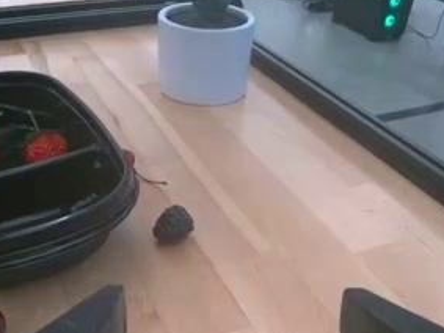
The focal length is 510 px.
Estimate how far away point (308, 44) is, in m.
3.120
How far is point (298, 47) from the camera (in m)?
3.066
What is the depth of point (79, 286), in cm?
31.4
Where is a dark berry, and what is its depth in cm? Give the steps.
Pixel: (173, 223)
Edges: (157, 242), (187, 212)
Apparent size = sqrt((187 - 157)^2 + (242 - 212)^2) = 42 px
Physical size ≈ 2.8 cm
Distance = focal length * physical size / apparent size = 510 * 2.8 / 42 = 34.0 cm
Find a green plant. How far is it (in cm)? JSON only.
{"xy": [206, 49], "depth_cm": 48.0}
